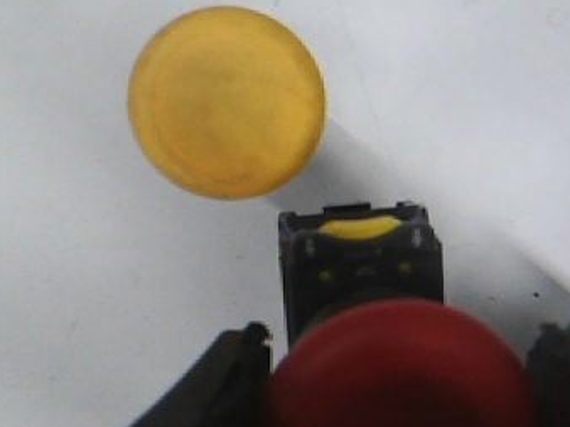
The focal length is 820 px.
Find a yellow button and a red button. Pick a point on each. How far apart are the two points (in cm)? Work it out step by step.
Yellow button: pixel (226, 102), depth ≈ 16.4 cm
Red button: pixel (400, 417), depth ≈ 10.8 cm
Difference across the image ≈ 5.9 cm
Depth difference = 16.4 - 10.8 = 5.6 cm
Distance = √(difference across the image² + depth difference²) = √(5.9² + 5.6²) = 8.1 cm
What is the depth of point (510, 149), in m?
0.256
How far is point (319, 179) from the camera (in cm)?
24.6
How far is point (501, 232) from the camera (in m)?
0.259
